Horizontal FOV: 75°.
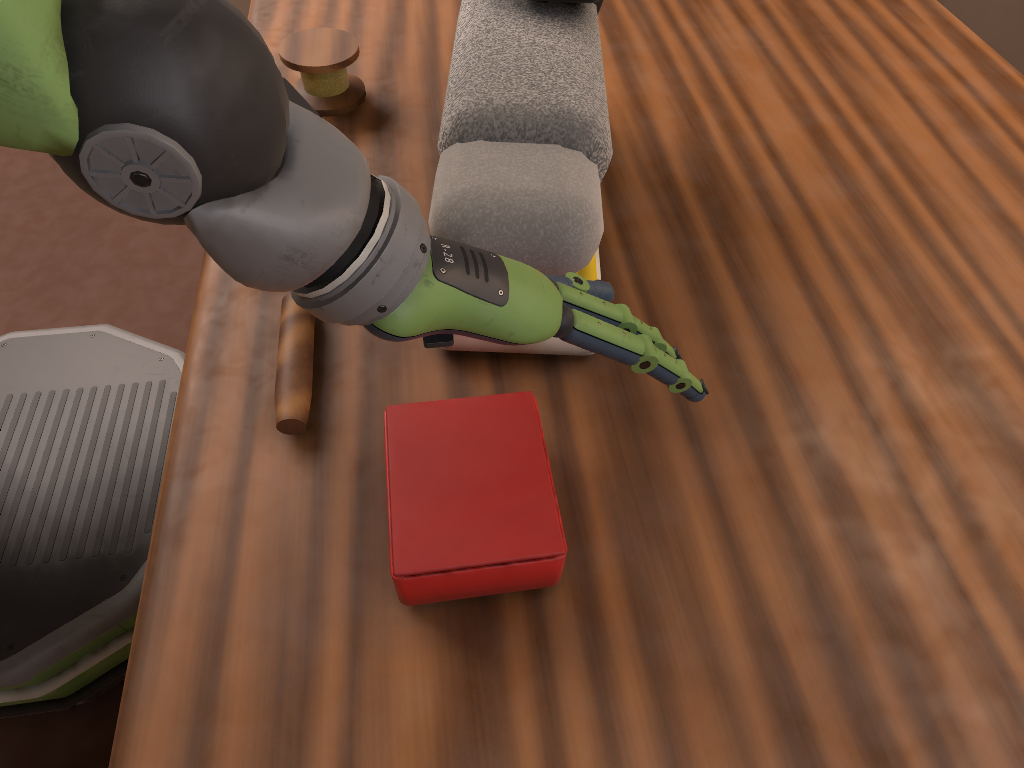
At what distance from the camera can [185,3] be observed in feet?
0.64

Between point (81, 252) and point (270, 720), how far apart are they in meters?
1.69

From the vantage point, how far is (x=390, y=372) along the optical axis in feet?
1.82

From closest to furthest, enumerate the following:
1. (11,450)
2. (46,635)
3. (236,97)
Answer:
(236,97), (46,635), (11,450)

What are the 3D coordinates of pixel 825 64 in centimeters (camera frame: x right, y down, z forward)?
(42.1, -42.9, 89.2)

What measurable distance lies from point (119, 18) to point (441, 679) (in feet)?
1.22

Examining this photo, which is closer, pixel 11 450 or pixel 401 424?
pixel 401 424

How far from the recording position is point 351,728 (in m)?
0.40

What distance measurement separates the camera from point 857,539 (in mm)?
479

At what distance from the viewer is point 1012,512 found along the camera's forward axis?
0.50 m

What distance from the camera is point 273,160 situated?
22.6cm

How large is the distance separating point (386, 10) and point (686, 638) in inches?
35.94

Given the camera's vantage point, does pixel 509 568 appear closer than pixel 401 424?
Yes

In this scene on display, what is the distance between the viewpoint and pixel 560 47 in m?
0.55

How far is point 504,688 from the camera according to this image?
411mm

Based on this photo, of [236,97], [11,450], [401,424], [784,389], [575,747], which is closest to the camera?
[236,97]

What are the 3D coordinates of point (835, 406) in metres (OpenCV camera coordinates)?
(0.268, 0.019, 0.550)

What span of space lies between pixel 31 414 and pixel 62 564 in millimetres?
292

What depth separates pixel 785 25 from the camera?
956 mm

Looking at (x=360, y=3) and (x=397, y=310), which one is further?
(x=360, y=3)

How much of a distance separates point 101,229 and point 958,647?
6.484 ft

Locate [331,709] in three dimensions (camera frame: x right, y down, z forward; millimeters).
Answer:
(-109, 196, 401)

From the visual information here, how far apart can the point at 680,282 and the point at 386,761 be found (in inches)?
18.24
